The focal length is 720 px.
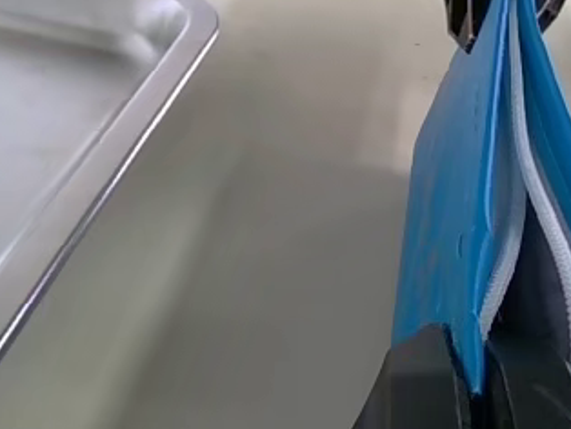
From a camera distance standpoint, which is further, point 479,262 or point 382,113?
point 382,113

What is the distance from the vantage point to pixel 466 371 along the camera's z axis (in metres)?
0.078

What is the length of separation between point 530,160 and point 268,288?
0.113 meters

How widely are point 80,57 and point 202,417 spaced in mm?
173

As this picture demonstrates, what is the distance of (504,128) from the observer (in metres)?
0.113

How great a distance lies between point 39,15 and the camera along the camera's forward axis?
302mm

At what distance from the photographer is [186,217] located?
22.8 cm

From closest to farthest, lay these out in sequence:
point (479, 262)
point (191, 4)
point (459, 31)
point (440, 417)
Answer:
point (440, 417) < point (479, 262) < point (459, 31) < point (191, 4)

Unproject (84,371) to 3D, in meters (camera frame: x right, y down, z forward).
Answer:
(-0.048, 0.039, 0.181)

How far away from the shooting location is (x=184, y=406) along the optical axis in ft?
0.570

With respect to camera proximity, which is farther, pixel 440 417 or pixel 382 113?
pixel 382 113

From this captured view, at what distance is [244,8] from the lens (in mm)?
354

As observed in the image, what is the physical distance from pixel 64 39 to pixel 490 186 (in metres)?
0.238

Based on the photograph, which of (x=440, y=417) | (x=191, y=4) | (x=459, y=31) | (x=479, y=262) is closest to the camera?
(x=440, y=417)

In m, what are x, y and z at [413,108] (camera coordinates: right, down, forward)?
(0.053, -0.044, 0.294)

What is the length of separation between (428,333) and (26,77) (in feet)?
0.757

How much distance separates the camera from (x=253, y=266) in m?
0.213

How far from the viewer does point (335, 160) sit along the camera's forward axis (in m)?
0.259

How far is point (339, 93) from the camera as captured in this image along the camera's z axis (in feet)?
0.979

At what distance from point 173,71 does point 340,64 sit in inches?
3.86

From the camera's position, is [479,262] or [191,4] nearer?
[479,262]

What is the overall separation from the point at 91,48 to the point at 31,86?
35mm

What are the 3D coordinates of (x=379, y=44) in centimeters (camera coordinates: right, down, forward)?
(4.4, -7.9, 33.7)
